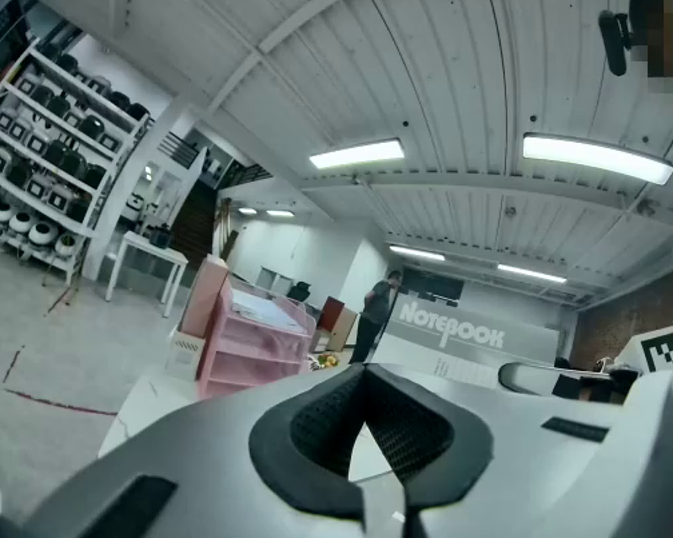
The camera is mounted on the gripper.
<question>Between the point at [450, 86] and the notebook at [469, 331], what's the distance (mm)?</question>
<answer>1920</answer>
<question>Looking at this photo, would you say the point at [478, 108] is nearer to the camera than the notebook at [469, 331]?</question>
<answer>Nope</answer>
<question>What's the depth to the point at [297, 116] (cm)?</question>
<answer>217.0</answer>
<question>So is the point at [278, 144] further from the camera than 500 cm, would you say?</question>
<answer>Nope</answer>
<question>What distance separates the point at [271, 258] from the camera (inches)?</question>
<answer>207.8</answer>
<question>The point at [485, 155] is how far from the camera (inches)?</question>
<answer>60.3</answer>
